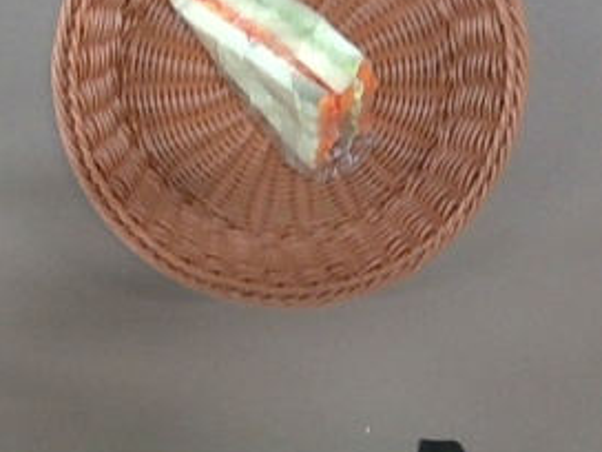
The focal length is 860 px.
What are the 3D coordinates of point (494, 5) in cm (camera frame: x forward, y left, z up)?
(52.8, -11.8, 13.5)

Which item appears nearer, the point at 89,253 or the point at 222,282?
the point at 222,282

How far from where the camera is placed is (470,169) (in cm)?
55.9

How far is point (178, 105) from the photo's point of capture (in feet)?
1.85

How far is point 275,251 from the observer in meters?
0.58

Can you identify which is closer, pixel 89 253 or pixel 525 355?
pixel 89 253

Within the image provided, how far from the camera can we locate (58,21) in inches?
19.66

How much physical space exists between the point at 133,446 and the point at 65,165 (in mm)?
218

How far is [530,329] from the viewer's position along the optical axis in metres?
0.64

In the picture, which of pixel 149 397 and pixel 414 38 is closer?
pixel 414 38

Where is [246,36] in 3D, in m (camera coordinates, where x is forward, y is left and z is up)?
(0.486, 0.031, 0.109)

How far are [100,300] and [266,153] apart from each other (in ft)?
0.53

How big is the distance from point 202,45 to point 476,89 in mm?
179

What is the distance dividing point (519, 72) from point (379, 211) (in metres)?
0.13

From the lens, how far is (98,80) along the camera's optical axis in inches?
21.14

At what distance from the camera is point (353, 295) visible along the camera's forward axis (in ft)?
1.85

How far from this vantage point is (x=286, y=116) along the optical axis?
0.50 m

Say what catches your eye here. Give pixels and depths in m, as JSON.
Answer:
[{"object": "basket", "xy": [120, 142], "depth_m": 0.554}, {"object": "sandwich", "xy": [271, 56], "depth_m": 0.470}]
